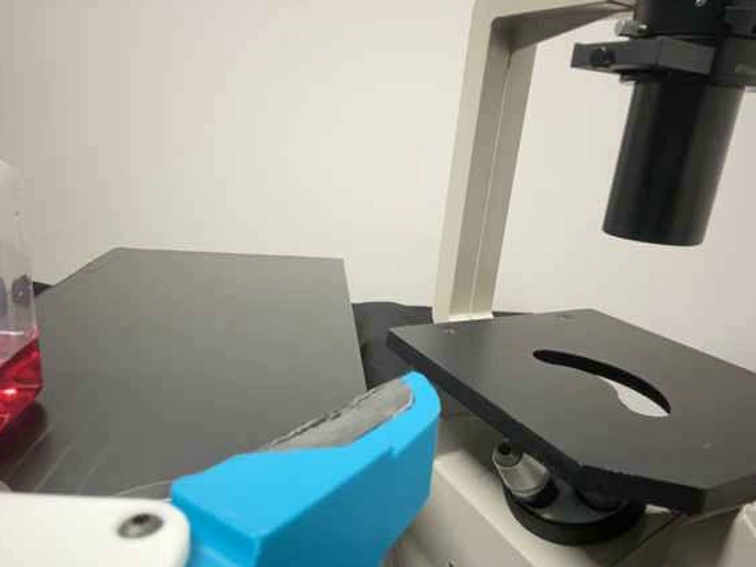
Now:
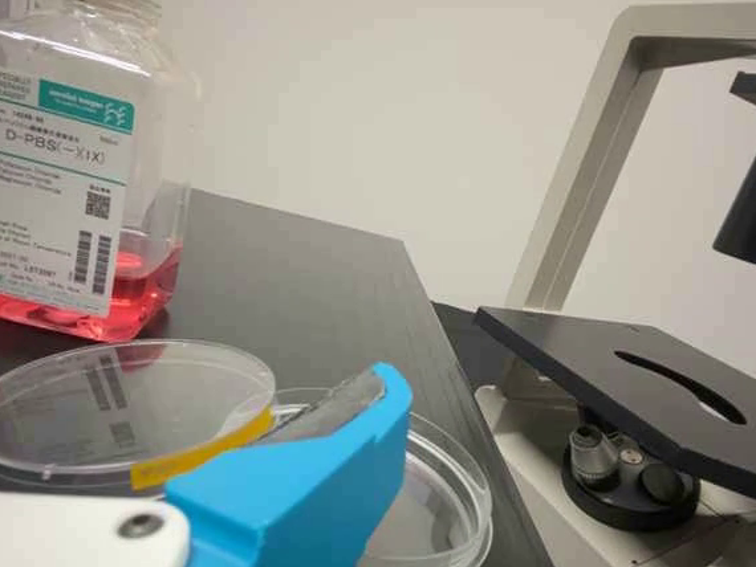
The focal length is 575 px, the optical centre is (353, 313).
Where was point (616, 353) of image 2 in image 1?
[535, 354]
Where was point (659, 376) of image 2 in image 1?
[578, 373]
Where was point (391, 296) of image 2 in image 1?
[311, 329]
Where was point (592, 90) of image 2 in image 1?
[467, 82]
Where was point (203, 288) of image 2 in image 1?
[91, 367]
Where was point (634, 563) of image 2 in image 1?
out of view
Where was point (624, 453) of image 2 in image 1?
hidden
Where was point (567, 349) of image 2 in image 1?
[476, 362]
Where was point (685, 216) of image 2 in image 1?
hidden
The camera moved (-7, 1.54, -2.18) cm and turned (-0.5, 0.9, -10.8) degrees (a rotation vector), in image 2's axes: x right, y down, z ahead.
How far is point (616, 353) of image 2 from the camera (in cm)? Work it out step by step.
In image 1: (535, 354)
Lens distortion: small
Corrected for the turn = (535, 354) rotated by (0.5, -0.9, 10.8) degrees = (515, 381)
Shift in x = 515 - 616 = -101 px
Pixels from centre = 515 - 353 = 162 px
Depth = (focal length * move right - pixels from centre * move ahead) / shift = (575 * (-7) - 162 * (-2.18)) / (-101) = (-4025 - (-353.16)) / (-101) = -3671.84 / (-101) = 36.4 cm
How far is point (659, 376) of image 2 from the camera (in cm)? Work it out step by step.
In image 1: (578, 373)
Lens distortion: small
Corrected for the turn = (578, 373) rotated by (0.5, -0.9, 10.8) degrees = (553, 408)
Shift in x = 553 - 659 = -106 px
Pixels from centre = 553 - 353 = 200 px
Depth = (focal length * move right - pixels from centre * move ahead) / shift = (575 * (-7) - 200 * (-2.18)) / (-106) = (-4025 - (-436)) / (-106) = -3589 / (-106) = 33.9 cm
